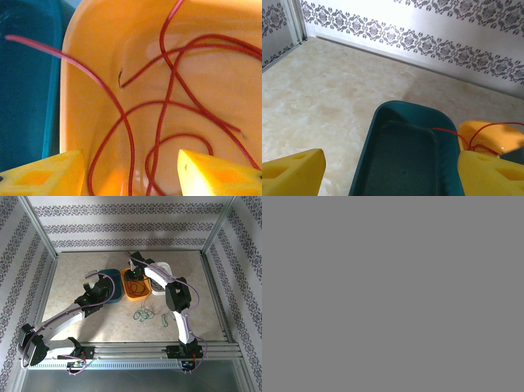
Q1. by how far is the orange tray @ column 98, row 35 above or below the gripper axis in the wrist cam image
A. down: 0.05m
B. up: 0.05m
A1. B. up: 0.05m

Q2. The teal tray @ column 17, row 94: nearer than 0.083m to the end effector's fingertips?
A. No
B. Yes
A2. A. No

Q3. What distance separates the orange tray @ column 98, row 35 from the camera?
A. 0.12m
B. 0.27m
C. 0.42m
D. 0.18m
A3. A. 0.12m

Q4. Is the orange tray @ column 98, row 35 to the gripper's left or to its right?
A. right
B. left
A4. B. left

